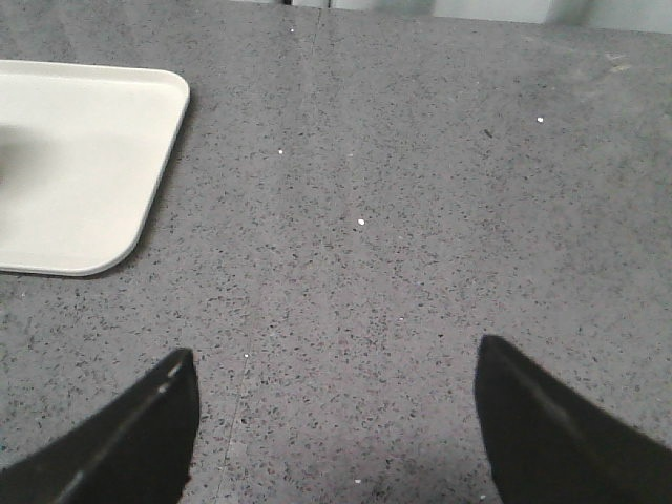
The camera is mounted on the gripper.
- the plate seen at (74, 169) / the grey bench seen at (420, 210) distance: 272 mm.
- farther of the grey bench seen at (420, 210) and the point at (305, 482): The grey bench seen at (420, 210).
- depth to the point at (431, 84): 494 mm.
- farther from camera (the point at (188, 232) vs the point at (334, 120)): The point at (334, 120).
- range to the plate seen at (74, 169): 409 mm.
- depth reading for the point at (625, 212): 401 mm.
